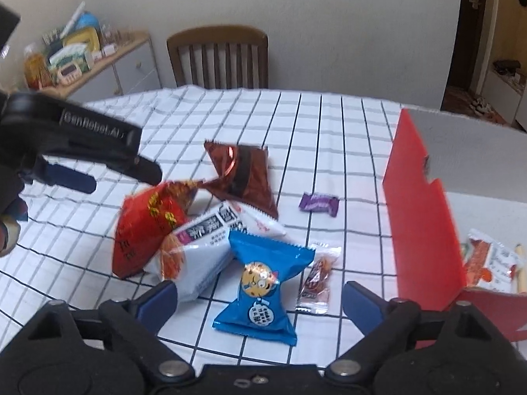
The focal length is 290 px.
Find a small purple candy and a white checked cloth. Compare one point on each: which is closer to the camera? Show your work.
Small purple candy: at (311, 201), depth ≈ 30.5 cm
White checked cloth: at (328, 143), depth ≈ 38.4 cm
Comparison: 30.5 < 38.4
Closer: small purple candy
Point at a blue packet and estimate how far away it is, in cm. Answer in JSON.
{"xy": [257, 314], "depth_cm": 20.3}
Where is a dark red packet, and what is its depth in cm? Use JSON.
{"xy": [239, 164], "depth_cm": 28.7}
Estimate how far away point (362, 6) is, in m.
0.800
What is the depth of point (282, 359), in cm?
20.3
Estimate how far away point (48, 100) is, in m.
0.104
